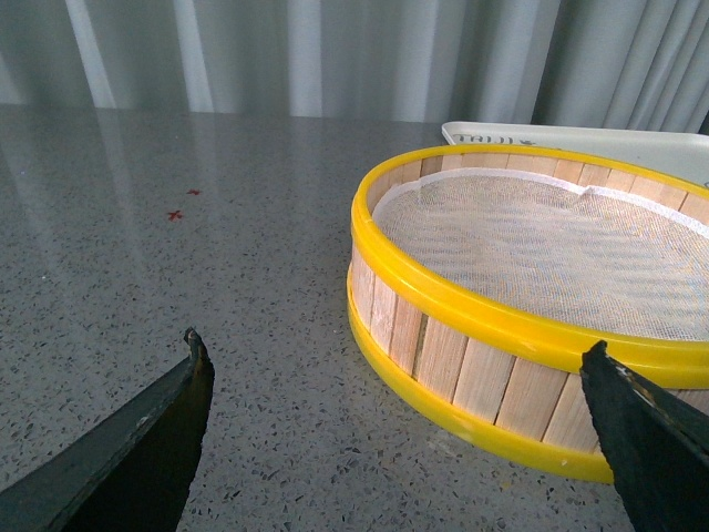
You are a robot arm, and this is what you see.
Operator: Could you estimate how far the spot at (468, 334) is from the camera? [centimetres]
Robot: 16.1 centimetres
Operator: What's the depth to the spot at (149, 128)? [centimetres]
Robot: 58.7 centimetres
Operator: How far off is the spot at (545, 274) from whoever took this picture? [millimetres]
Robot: 248 millimetres
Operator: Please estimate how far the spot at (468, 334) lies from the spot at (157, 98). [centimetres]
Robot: 66.6 centimetres
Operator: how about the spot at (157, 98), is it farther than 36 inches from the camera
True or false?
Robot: false
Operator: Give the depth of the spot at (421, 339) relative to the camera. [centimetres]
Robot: 18.1 centimetres
